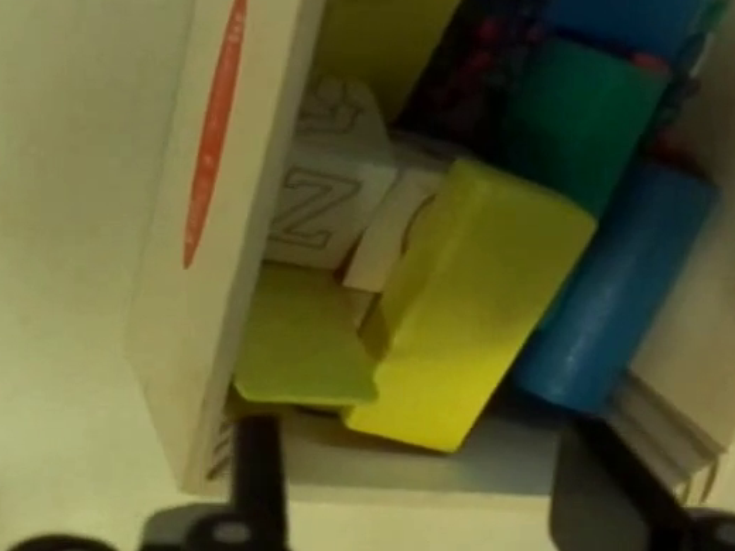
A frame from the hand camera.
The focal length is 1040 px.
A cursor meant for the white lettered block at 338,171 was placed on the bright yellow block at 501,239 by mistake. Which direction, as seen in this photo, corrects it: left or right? left
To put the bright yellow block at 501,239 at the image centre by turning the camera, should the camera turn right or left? right
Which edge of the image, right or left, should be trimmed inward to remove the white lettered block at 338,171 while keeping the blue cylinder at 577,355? left
